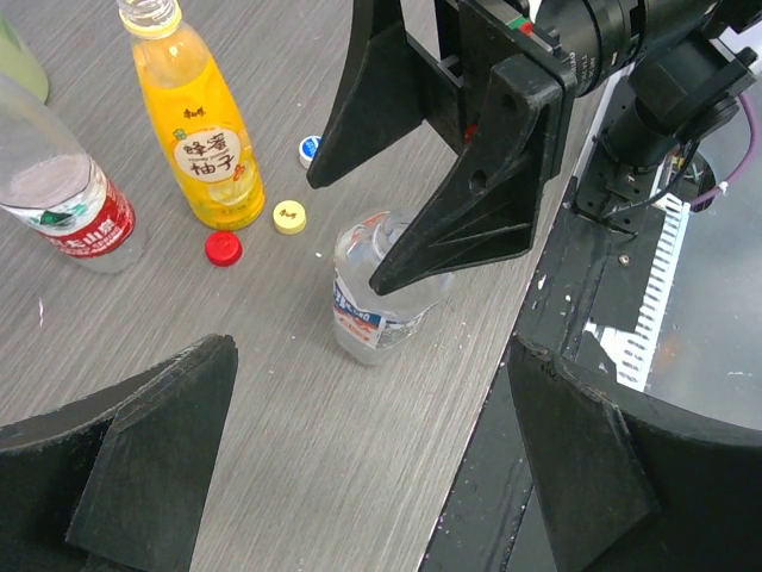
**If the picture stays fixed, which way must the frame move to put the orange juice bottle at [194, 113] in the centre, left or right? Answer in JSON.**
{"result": "left"}

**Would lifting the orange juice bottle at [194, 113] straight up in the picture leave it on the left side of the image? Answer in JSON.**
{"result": "yes"}

